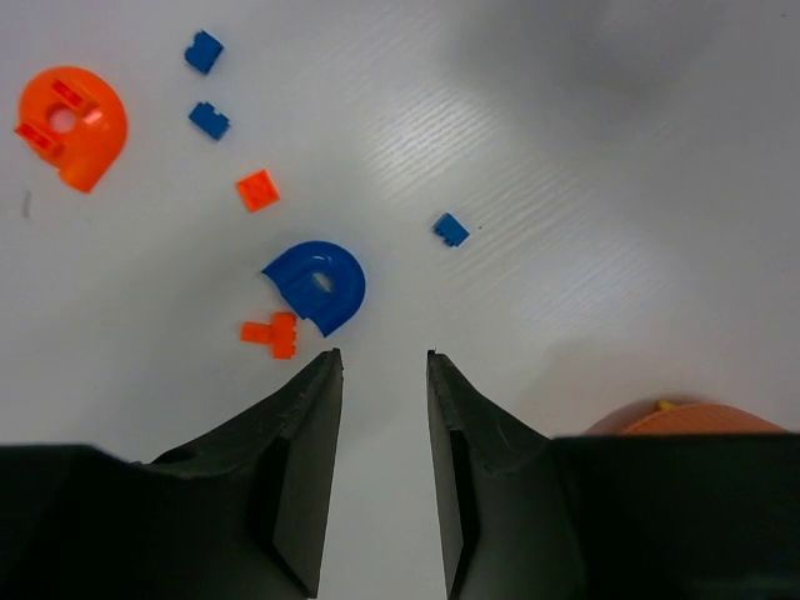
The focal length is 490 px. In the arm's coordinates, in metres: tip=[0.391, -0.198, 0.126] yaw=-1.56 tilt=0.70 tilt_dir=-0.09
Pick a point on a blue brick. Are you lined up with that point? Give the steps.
Blue brick: pixel (448, 228)
Spot straight below the gripper: (372, 298)
Error right in the picture: about 0.039 m
Error up in the picture: about 0.038 m
Picture right, in the arm's axes = (cos(yaw), sin(yaw)) = (cos(-1.56), sin(-1.56)) = (0.011, -1.000)
Picture up, in the arm's axes = (-sin(yaw), cos(yaw)) = (1.000, 0.011)
Move = error right * picture right + error up * picture up = 0.039 * (0.011, -1.000) + 0.038 * (1.000, 0.011) = (0.038, -0.039) m
Target = tip + move = (0.391, -0.198) + (0.038, -0.039) = (0.429, -0.237) m
Distance to move = sqrt(0.038^2 + (-0.039)^2) = 0.054 m
Lined up (within 0.02 m)? 0.054 >= 0.02, so no
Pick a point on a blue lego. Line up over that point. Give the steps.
Blue lego: pixel (331, 305)
Spot straight below the gripper: (372, 298)
Error right in the picture: about -0.021 m
Error up in the picture: about -0.001 m
Picture right, in the arm's axes = (cos(yaw), sin(yaw)) = (cos(-1.56), sin(-1.56)) = (0.011, -1.000)
Picture up, in the arm's axes = (-sin(yaw), cos(yaw)) = (1.000, 0.011)
Move = error right * picture right + error up * picture up = -0.021 * (0.011, -1.000) + (-0.001) * (1.000, 0.011) = (-0.001, 0.021) m
Target = tip + move = (0.391, -0.198) + (-0.001, 0.021) = (0.390, -0.177) m
Distance to move = sqrt((-0.001)^2 + 0.021^2) = 0.021 m
Lined up to begin with (within 0.02 m)? 0.021 >= 0.02, so no
